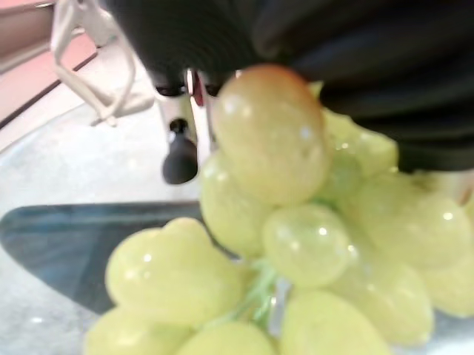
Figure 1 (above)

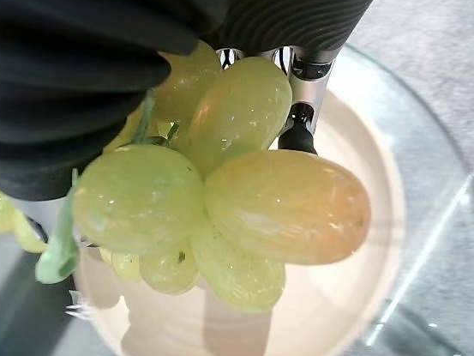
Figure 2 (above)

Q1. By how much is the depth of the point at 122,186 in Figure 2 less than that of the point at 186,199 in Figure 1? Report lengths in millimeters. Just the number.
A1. 169

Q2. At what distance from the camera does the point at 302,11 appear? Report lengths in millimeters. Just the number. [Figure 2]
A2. 74

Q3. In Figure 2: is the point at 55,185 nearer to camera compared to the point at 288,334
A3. Yes

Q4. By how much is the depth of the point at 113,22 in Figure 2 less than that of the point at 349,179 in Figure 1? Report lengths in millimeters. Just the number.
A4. 36

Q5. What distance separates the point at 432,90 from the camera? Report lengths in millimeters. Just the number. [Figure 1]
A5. 48

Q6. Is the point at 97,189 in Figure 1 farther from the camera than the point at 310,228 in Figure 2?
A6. Yes

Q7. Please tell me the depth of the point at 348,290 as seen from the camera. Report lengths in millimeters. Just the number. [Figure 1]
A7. 78

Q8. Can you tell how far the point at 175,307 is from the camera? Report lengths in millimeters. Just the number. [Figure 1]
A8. 79

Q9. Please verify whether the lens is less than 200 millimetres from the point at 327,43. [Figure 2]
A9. Yes

